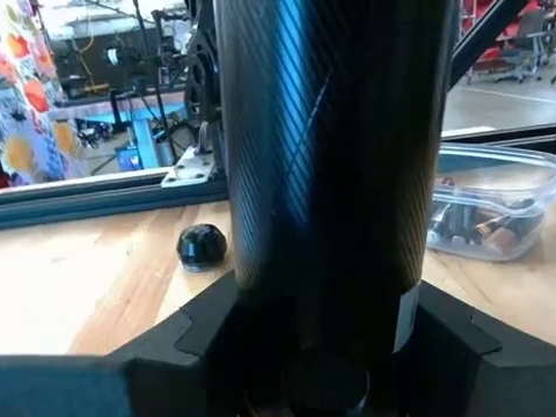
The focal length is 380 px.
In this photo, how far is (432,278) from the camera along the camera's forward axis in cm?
22.2

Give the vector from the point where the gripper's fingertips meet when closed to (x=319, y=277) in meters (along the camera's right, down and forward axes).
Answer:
(-0.005, -0.009, -0.047)

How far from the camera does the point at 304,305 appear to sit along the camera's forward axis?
0.065 meters

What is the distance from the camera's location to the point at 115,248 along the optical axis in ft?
1.051

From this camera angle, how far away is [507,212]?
0.697ft

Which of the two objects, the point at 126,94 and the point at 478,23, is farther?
the point at 126,94

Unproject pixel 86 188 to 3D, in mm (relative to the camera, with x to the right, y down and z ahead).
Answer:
(-226, -24, 445)

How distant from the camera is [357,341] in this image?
6.6 centimetres

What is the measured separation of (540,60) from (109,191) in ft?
17.824

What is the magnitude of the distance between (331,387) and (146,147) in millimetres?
2087

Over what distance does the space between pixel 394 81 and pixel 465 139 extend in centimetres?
43.7

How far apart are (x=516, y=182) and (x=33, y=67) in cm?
333.4

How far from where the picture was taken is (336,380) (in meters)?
0.067

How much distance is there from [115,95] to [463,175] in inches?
74.32

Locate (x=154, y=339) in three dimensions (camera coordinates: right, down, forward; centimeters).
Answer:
(-2.0, 2.2, 6.2)

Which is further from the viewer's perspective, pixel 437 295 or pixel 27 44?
pixel 27 44

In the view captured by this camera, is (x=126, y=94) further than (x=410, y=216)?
Yes

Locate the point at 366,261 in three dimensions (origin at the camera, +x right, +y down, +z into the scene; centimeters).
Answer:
(1.5, 0.9, 6.2)

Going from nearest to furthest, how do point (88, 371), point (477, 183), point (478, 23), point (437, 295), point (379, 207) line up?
1. point (88, 371)
2. point (379, 207)
3. point (437, 295)
4. point (477, 183)
5. point (478, 23)

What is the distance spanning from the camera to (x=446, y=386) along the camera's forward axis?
0.069 meters

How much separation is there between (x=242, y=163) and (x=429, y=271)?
0.651ft

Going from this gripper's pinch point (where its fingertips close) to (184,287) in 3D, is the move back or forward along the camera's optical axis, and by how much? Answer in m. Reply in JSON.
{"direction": "forward", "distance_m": 0.139}

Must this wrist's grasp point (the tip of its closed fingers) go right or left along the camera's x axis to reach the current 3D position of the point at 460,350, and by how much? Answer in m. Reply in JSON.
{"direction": "right", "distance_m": 0.020}

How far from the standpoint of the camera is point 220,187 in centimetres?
39.2

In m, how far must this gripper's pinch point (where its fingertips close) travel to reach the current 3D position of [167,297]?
0.159

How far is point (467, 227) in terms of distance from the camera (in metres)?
0.229

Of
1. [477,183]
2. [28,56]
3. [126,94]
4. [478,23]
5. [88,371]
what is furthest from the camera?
[28,56]
